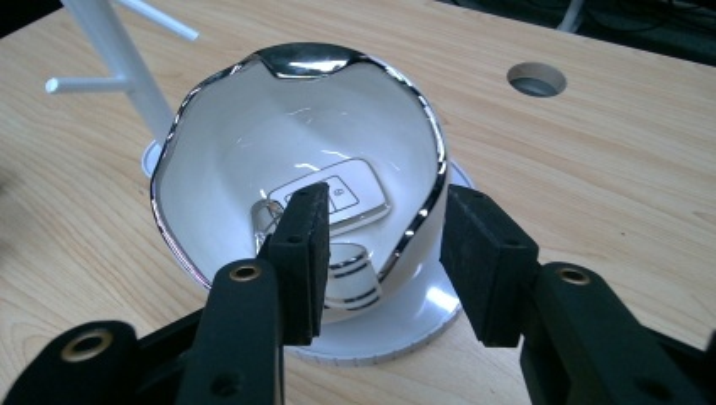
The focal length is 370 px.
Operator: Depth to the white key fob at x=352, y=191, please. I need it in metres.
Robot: It's 0.210m away.
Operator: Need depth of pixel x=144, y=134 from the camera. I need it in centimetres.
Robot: About 31.3cm from the camera.
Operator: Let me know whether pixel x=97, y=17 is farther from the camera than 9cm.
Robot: Yes.
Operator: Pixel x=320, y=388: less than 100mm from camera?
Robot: No.
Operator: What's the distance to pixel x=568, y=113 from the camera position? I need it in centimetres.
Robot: Somewhere near 29.6cm.
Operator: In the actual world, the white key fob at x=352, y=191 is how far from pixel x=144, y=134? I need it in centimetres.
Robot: Looks like 21.3cm.
